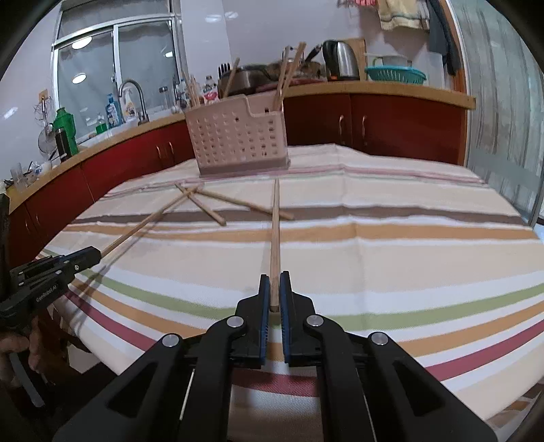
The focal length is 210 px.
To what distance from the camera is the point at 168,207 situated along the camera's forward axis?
11.87 inches

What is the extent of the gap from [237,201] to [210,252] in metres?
0.099

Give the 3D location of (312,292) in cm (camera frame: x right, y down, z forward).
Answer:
(2.8, 4.5, 14.0)

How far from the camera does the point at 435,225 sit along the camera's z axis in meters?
0.173

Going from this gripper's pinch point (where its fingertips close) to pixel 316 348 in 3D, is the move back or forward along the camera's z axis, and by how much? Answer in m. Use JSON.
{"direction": "back", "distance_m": 0.060}

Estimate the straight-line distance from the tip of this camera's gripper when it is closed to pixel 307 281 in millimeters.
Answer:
32

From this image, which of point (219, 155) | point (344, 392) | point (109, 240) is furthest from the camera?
point (219, 155)

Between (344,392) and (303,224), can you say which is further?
(303,224)

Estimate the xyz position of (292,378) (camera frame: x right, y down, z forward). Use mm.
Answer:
(11, 81, 91)

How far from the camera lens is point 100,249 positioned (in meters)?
0.232

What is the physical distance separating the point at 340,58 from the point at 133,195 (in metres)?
0.877

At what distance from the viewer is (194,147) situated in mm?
369

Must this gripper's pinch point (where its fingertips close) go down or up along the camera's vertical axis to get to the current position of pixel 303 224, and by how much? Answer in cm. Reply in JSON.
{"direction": "up", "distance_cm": 4.1}

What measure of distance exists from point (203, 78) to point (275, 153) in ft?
4.411

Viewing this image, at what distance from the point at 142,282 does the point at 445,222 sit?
1.058 ft

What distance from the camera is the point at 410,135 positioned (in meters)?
0.485

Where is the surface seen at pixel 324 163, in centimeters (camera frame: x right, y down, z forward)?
(9.3, -11.9, 36.0)

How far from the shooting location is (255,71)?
3.148 feet

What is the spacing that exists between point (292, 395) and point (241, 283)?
9.3 centimetres

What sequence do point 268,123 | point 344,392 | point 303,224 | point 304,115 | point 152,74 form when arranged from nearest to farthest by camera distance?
point 344,392 → point 303,224 → point 268,123 → point 304,115 → point 152,74

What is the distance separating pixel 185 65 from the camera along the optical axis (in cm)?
116.8

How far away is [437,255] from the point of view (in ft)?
0.464

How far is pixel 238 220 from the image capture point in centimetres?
23.7

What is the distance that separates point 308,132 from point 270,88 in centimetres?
36.5

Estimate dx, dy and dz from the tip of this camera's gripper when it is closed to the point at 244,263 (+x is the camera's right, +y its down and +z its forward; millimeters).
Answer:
(-25, -7, 46)

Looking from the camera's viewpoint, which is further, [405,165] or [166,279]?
[405,165]

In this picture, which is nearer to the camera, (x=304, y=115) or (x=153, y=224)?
(x=153, y=224)
